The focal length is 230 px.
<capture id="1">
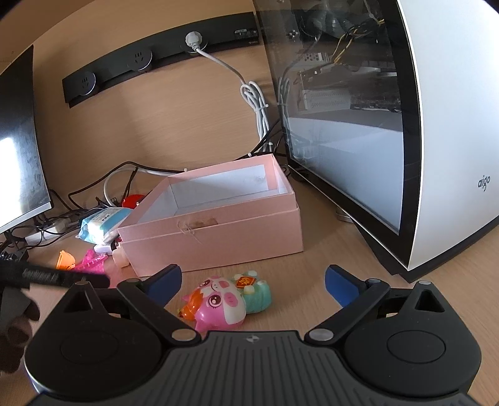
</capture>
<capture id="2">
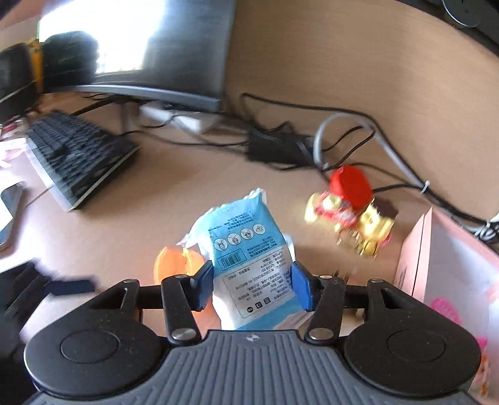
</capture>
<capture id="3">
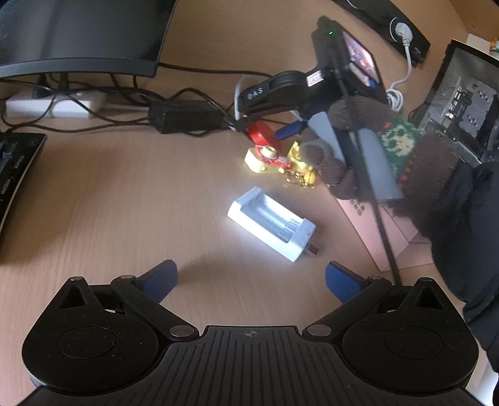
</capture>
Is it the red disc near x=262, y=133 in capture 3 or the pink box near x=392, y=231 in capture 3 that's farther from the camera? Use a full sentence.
Ranking the red disc near x=262, y=133 in capture 3 and the pink box near x=392, y=231 in capture 3 by depth, the farther comes out as the red disc.

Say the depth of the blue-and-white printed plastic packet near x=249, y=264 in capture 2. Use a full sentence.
The blue-and-white printed plastic packet near x=249, y=264 in capture 2 lies at roughly 5.2 inches from the camera.

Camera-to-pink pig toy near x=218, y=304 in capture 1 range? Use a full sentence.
The camera's distance to the pink pig toy near x=218, y=304 in capture 1 comes out to 5.9 inches.

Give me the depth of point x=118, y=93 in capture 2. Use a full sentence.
The z-distance from the camera to point x=118, y=93 in capture 2 is 13.0 inches.

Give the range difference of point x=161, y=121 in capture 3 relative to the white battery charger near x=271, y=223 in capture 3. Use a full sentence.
Compared with the white battery charger near x=271, y=223 in capture 3, point x=161, y=121 in capture 3 is farther from the lens by 2.3 inches.

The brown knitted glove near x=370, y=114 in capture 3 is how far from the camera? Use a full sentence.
The z-distance from the camera to the brown knitted glove near x=370, y=114 in capture 3 is 6.9 inches.

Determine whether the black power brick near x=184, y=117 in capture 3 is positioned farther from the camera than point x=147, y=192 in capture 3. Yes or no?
Yes.

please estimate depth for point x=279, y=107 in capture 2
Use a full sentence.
Point x=279, y=107 in capture 2 has a depth from the camera of 14.6 inches.

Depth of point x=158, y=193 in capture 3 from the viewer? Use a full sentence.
The distance between the lens and point x=158, y=193 in capture 3 is 8.0 inches.

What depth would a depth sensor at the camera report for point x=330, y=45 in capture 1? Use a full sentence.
The camera is separated from point x=330, y=45 in capture 1 by 7.5 inches.

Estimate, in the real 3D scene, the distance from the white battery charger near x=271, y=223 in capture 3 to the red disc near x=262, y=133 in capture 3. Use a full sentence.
The actual distance between the white battery charger near x=271, y=223 in capture 3 and the red disc near x=262, y=133 in capture 3 is close to 6.3 inches.

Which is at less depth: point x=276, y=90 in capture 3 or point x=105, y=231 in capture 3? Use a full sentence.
Point x=276, y=90 in capture 3 and point x=105, y=231 in capture 3 differ in depth, and the closer of them is point x=105, y=231 in capture 3.

